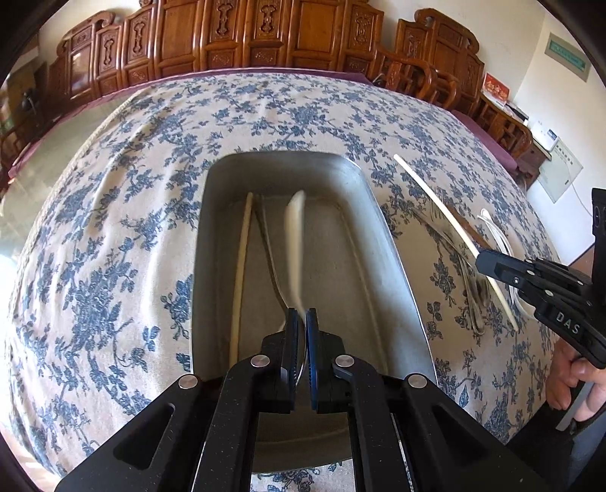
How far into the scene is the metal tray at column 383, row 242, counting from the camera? 15.3 cm.
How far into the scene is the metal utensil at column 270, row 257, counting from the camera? 18.4 cm.
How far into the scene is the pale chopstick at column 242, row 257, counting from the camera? 17.9 cm.
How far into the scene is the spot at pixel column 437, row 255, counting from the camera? 21.3 cm.
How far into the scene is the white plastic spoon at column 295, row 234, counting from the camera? 19.5 cm.
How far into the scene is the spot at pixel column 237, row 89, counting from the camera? 37.9 cm.
